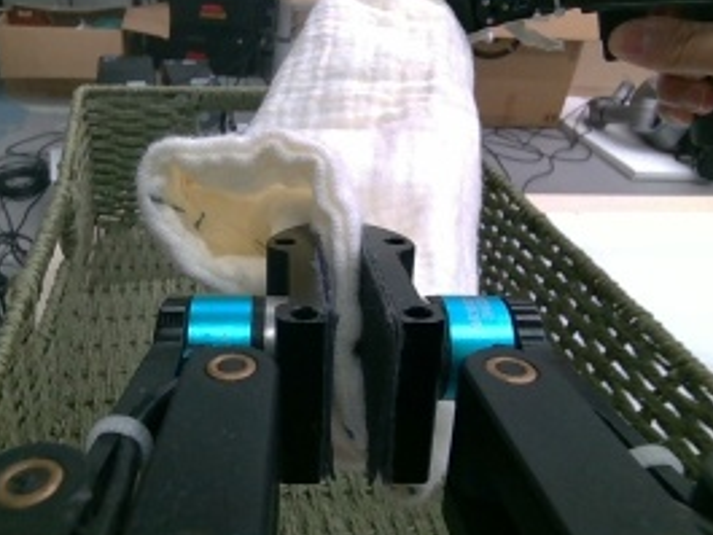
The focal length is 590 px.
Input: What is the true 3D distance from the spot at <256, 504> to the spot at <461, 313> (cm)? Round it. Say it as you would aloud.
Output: Four centimetres
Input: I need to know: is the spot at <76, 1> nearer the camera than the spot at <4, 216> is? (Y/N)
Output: N
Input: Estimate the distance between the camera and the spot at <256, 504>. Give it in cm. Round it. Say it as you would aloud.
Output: Five centimetres
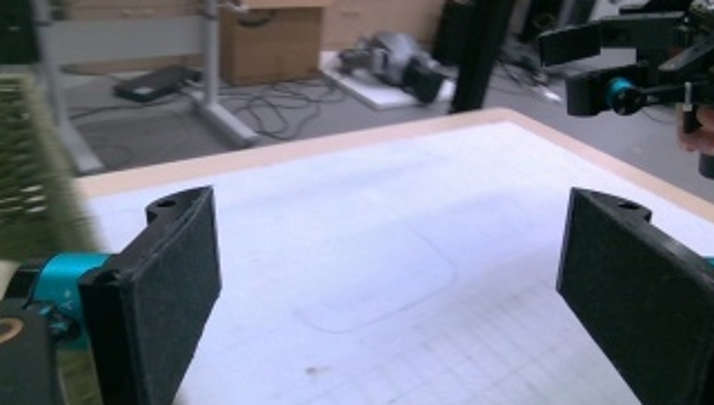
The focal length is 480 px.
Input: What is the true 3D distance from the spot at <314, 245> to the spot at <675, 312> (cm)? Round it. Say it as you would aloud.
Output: Thirty-four centimetres
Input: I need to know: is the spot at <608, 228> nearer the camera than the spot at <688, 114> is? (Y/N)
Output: Y
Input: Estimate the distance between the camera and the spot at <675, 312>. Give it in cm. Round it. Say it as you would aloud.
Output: Seven centimetres
